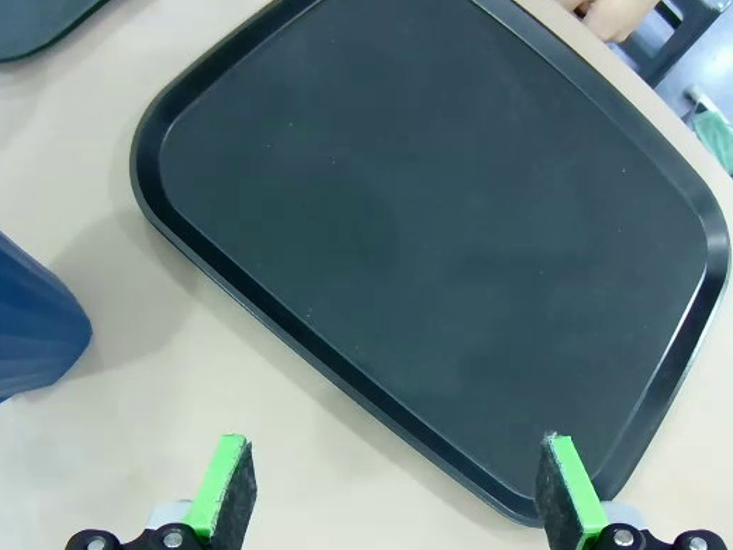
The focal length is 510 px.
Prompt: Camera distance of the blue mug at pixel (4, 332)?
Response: 14.2 cm

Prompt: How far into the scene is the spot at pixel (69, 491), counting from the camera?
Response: 22.5 cm

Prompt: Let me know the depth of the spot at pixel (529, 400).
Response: 26.8 cm

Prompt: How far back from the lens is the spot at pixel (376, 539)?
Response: 24.5 cm

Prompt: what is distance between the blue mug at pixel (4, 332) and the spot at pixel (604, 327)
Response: 30.4 cm

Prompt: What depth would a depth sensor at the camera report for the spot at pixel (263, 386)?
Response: 25.3 cm

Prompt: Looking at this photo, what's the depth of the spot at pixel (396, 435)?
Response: 25.7 cm

